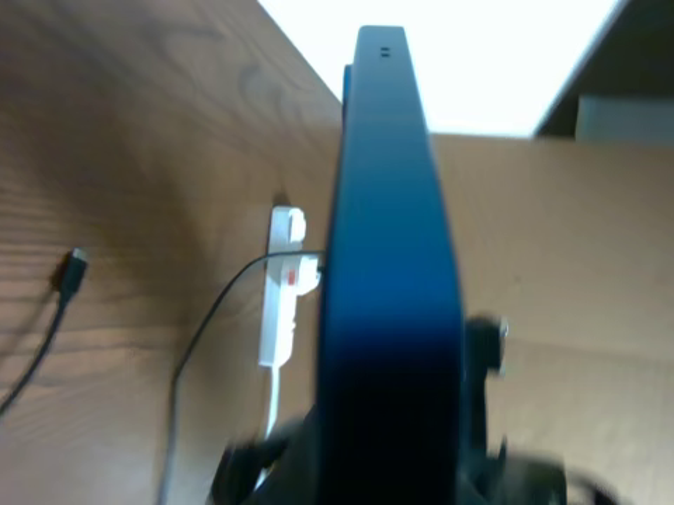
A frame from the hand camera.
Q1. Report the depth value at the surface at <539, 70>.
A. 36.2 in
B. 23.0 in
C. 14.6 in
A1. B

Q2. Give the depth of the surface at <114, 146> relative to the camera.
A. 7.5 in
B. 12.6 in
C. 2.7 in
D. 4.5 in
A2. B

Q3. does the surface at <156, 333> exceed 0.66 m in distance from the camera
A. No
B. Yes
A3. A

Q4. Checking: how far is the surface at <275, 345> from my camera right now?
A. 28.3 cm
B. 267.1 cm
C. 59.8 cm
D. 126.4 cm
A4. C

